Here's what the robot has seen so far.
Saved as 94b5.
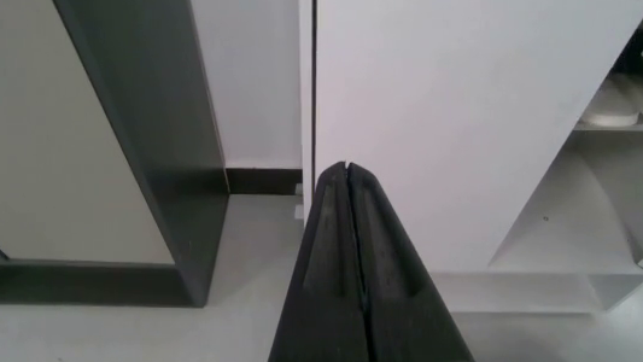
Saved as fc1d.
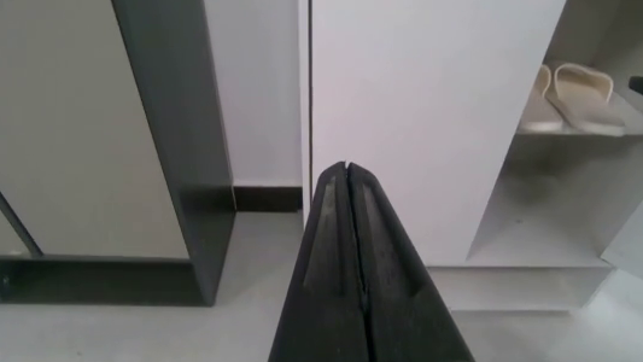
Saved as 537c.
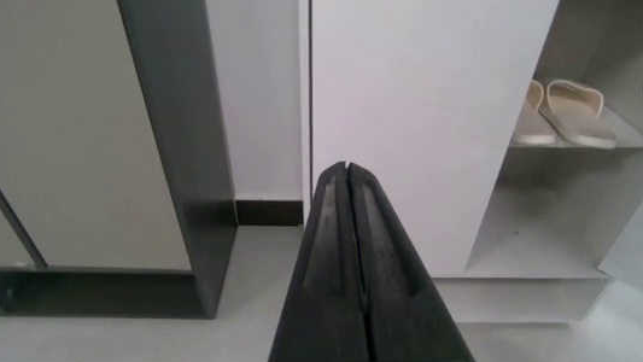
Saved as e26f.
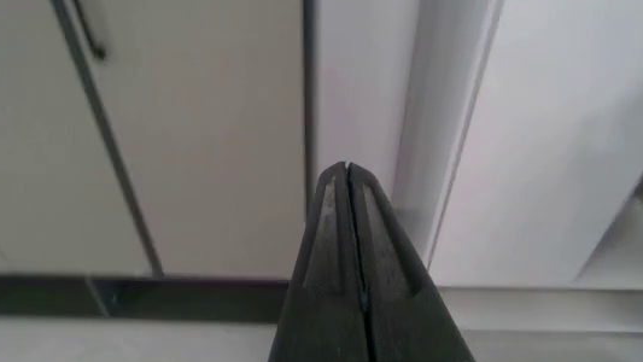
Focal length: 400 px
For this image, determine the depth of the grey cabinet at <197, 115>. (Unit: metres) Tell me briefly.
0.471 metres or so.
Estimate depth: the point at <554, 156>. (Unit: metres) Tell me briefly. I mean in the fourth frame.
Looks like 0.501 metres.
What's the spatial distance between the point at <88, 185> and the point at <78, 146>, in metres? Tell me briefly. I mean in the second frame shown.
About 0.063 metres, straight-line.
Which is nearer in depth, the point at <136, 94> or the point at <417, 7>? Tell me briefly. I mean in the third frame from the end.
Closer: the point at <417, 7>
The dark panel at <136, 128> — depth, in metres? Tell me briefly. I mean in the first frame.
I'd estimate 0.392 metres.
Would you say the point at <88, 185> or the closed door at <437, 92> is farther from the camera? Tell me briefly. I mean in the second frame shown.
the point at <88, 185>
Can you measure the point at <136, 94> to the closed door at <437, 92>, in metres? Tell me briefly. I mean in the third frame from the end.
Looks like 0.322 metres.
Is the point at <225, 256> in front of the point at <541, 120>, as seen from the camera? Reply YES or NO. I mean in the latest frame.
NO
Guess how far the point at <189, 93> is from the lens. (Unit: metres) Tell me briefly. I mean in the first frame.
Looks like 0.535 metres.
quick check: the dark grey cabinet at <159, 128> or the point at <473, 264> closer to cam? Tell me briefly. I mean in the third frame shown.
Should be the dark grey cabinet at <159, 128>.
